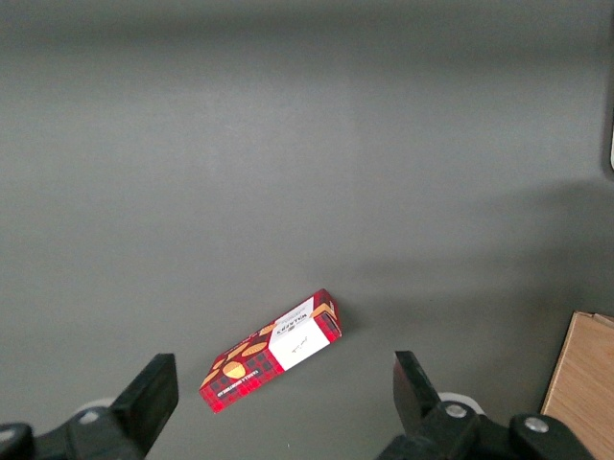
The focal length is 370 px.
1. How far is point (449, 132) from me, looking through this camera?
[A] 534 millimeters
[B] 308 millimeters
A
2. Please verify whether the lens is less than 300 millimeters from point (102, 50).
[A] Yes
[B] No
B
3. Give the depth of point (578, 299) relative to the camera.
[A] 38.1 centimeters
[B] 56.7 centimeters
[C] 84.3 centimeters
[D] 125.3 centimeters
B
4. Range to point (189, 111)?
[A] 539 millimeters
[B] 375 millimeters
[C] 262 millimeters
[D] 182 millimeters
A
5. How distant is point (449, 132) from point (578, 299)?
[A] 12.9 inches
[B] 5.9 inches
A
